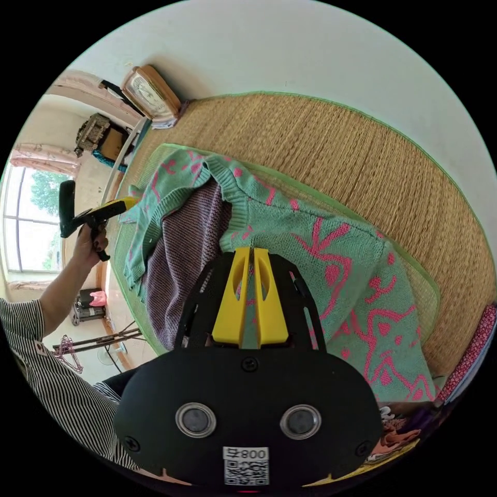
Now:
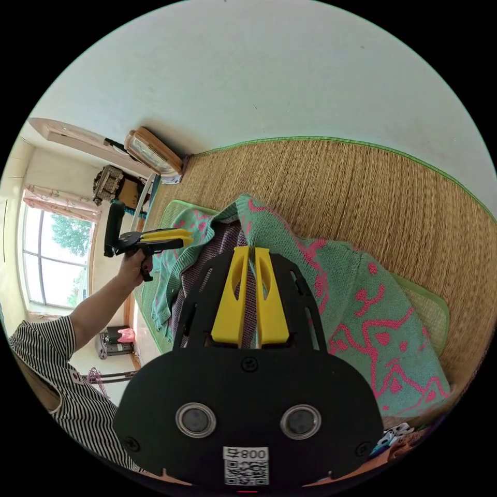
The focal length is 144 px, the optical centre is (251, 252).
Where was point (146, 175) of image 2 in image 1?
[134, 124]
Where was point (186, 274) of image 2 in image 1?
[168, 220]
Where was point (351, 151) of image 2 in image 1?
[372, 126]
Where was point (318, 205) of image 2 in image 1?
[335, 162]
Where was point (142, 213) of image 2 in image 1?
[122, 165]
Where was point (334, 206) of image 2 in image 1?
[351, 167]
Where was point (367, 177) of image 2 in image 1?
[385, 152]
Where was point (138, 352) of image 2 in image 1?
[110, 317]
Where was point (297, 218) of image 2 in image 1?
[312, 169]
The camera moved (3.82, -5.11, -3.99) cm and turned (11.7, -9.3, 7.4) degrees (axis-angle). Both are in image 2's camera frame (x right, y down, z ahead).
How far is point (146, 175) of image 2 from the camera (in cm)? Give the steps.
Match in image 1: (134, 124)
Lens distortion: too large to triangulate
Depth by eye ≈ 139.4 cm
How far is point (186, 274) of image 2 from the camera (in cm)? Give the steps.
Match in image 1: (168, 220)
Lens distortion: too large to triangulate
Depth by eye ≈ 39.2 cm
